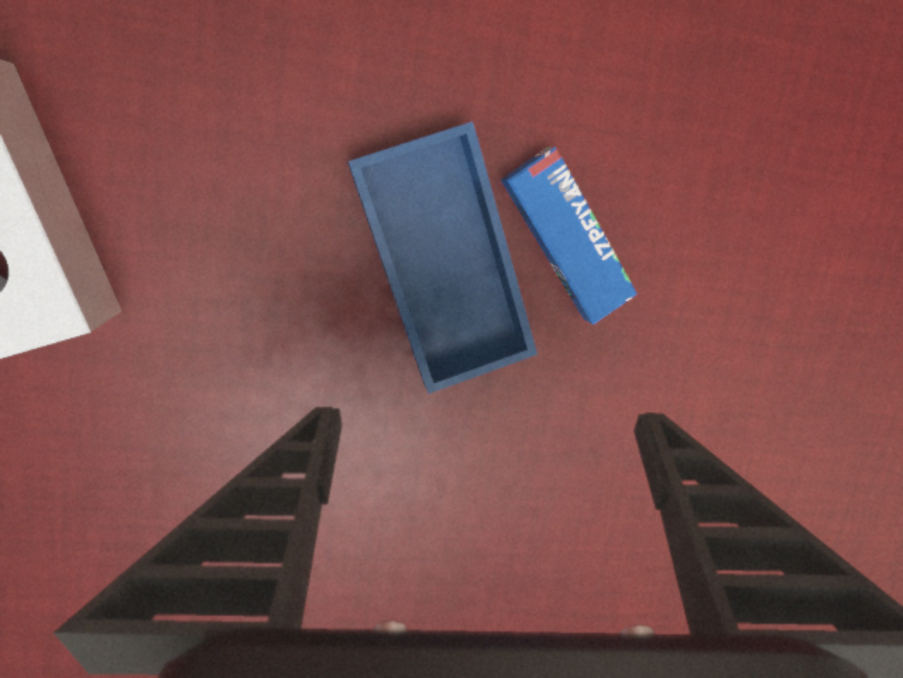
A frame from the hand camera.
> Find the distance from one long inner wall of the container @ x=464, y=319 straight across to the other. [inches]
1.3 in
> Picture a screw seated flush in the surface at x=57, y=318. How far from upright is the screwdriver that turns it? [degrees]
0 deg
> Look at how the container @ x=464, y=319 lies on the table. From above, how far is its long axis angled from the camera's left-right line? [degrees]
73 deg
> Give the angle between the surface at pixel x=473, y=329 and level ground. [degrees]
0 deg
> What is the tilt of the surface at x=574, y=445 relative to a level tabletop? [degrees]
0 deg
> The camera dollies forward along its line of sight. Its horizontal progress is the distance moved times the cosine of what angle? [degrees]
72 deg
